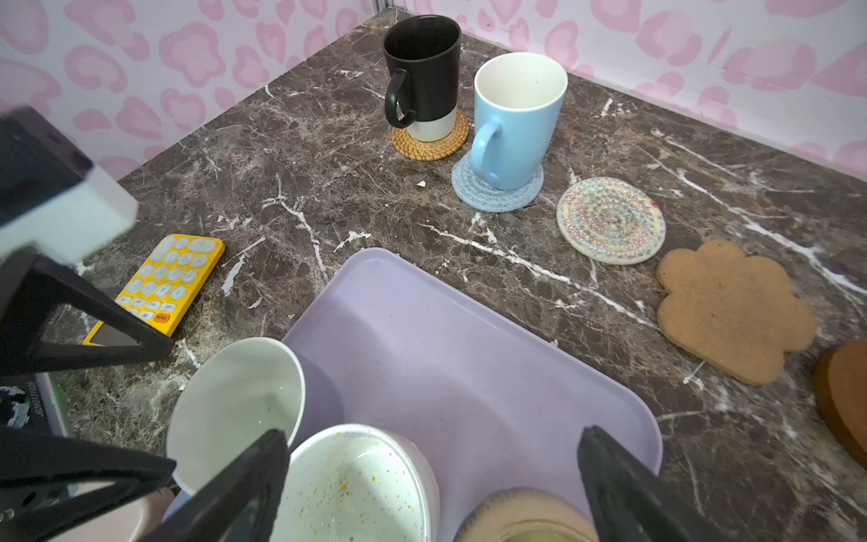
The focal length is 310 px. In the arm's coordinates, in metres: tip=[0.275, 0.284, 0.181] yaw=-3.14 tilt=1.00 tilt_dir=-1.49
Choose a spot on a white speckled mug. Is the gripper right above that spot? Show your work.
White speckled mug: at (357, 483)
Spot straight below the gripper: (452, 454)
Gap right in the image ≈ -0.075 m
Gap up in the image ≈ -0.018 m
Image right, in the arm's axes = (cos(yaw), sin(yaw)) = (cos(-3.14), sin(-3.14)) = (-1.000, -0.002)
Image up, in the arm's axes = (-sin(yaw), cos(yaw)) = (0.002, -1.000)
Move = gap right × image right + gap up × image up = -0.075 × (-1.000, -0.002) + (-0.018) × (0.002, -1.000) = (0.075, 0.018) m
Goal = tip + move = (0.275, 0.284) + (0.075, 0.018) = (0.350, 0.302) m
Distance to move = √(0.075² + 0.018²) = 0.077 m
Lined up (within 0.02 m)? 0.077 ≥ 0.02, so no
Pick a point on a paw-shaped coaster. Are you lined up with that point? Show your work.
Paw-shaped coaster: at (732, 310)
Spot straight below the gripper: (452, 454)
Gap right in the image ≈ 0.248 m
Gap up in the image ≈ 0.101 m
Image right, in the arm's axes = (cos(yaw), sin(yaw)) = (cos(-3.14), sin(-3.14)) = (-1.000, -0.002)
Image up, in the arm's axes = (-sin(yaw), cos(yaw)) = (0.002, -1.000)
Move = gap right × image right + gap up × image up = 0.248 × (-1.000, -0.002) + 0.101 × (0.002, -1.000) = (-0.248, -0.101) m
Goal = tip + move = (0.275, 0.284) + (-0.248, -0.101) = (0.027, 0.183) m
Distance to move = √((-0.248)² + (-0.101)²) = 0.268 m
Lined up (within 0.02 m)? 0.268 ≥ 0.02, so no
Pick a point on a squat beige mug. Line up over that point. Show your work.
Squat beige mug: at (525, 520)
Spot straight below the gripper: (452, 454)
Gap right in the image ≈ 0.038 m
Gap up in the image ≈ -0.028 m
Image right, in the arm's axes = (cos(yaw), sin(yaw)) = (cos(-3.14), sin(-3.14)) = (-1.000, -0.002)
Image up, in the arm's axes = (-sin(yaw), cos(yaw)) = (0.002, -1.000)
Move = gap right × image right + gap up × image up = 0.038 × (-1.000, -0.002) + (-0.028) × (0.002, -1.000) = (-0.038, 0.028) m
Goal = tip + move = (0.275, 0.284) + (-0.038, 0.028) = (0.237, 0.312) m
Distance to move = √((-0.038)² + 0.028²) = 0.047 m
Already lined up (within 0.02 m)? 0.047 ≥ 0.02, so no
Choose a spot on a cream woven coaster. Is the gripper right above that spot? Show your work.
Cream woven coaster: at (610, 220)
Spot straight below the gripper: (452, 454)
Gap right in the image ≈ 0.174 m
Gap up in the image ≈ 0.200 m
Image right, in the arm's axes = (cos(yaw), sin(yaw)) = (cos(-3.14), sin(-3.14)) = (-1.000, -0.002)
Image up, in the arm's axes = (-sin(yaw), cos(yaw)) = (0.002, -1.000)
Move = gap right × image right + gap up × image up = 0.174 × (-1.000, -0.002) + 0.200 × (0.002, -1.000) = (-0.174, -0.200) m
Goal = tip + move = (0.275, 0.284) + (-0.174, -0.200) = (0.101, 0.084) m
Distance to move = √((-0.174)² + (-0.200)²) = 0.265 m
Lined up (within 0.02 m)? 0.265 ≥ 0.02, so no
